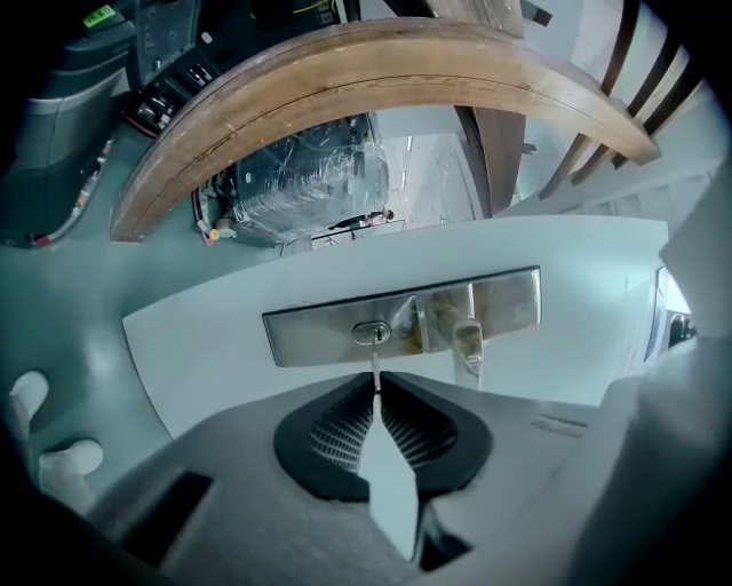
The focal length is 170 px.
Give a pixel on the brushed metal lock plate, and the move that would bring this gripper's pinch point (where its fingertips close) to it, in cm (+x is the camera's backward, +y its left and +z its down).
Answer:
(309,331), offset (-5.6, 6.5, -1.3)

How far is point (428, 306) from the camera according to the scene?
151 mm

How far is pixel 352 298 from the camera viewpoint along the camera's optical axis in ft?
0.525

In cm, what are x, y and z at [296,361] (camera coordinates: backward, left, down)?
(-17.2, 7.6, 7.6)

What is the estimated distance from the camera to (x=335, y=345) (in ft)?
0.541

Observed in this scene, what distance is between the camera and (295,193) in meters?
0.720

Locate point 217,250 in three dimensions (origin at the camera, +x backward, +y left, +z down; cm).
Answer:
(-113.5, 121.4, -33.6)

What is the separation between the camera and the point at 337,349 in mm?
165

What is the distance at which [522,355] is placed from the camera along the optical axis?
0.503 feet

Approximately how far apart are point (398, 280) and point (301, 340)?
0.114 meters

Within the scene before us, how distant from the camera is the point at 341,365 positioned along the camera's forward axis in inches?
6.60

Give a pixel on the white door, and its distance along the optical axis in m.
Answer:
(229,378), 0.189 m

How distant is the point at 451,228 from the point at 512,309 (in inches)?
4.16

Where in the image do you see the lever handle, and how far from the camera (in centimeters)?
(468, 340), 11.7 centimeters

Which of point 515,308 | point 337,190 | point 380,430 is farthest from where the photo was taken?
point 337,190

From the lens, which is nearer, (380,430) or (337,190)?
(380,430)

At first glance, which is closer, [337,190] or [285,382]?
[285,382]

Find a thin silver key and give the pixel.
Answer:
[376,374]

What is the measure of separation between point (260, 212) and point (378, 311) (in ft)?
3.296

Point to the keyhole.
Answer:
(379, 333)

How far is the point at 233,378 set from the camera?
0.615ft

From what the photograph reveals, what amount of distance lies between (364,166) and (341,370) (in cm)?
81.6
